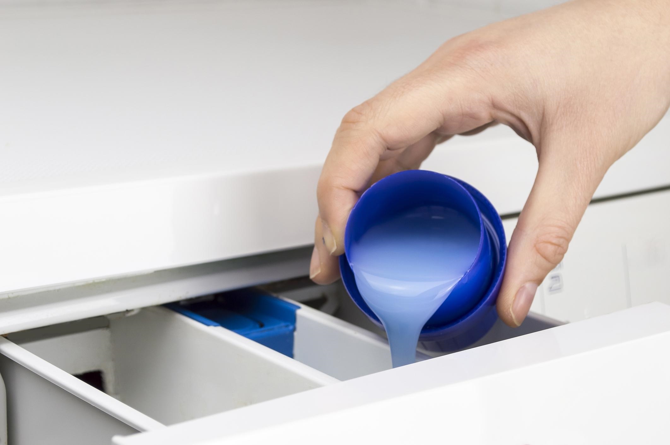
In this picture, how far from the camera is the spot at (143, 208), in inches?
13.7 inches
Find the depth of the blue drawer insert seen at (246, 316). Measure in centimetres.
40.7 centimetres
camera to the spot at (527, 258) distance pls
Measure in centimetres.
33.6 centimetres
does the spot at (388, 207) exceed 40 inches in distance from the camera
no
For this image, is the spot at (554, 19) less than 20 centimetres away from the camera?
no
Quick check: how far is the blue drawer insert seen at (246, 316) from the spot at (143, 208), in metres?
0.076 metres
